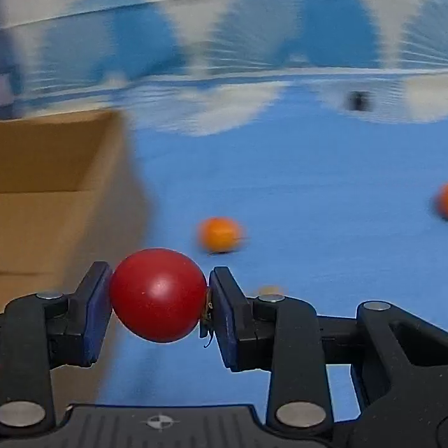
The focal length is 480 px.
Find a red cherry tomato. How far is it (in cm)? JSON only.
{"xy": [158, 295], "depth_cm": 12.4}
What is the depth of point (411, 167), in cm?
49.0
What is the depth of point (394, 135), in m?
0.543
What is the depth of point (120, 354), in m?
0.386
